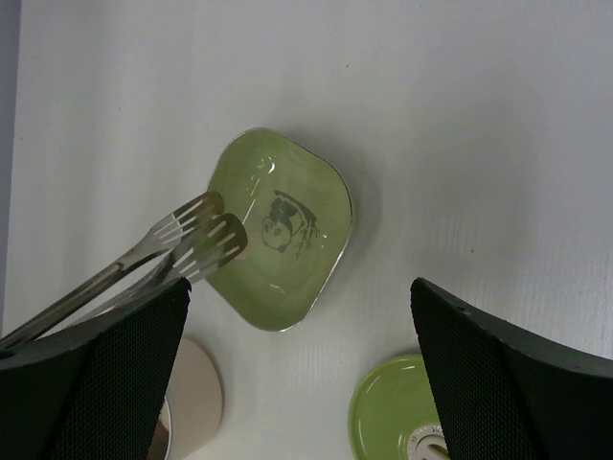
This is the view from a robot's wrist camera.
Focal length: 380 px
**Along the gripper's pointing direction, how far is the fingertip plane from the dark panda drawing near (290, 222)? Tell me briefly.**
131 millimetres in the pointing direction.

**Tell me whether the green dish near (288, 196) is left or right of the end effector. Tell me briefly.**
Left, I think.

**How far does the hand have to reach forward to get level with the green dish near (288, 196)? Tell me briefly.**
148 millimetres along the approach axis.

**How far to the side of the end effector does the dark panda drawing near (290, 222) lie? Tell me briefly.**
Maybe 9 millimetres to the left.

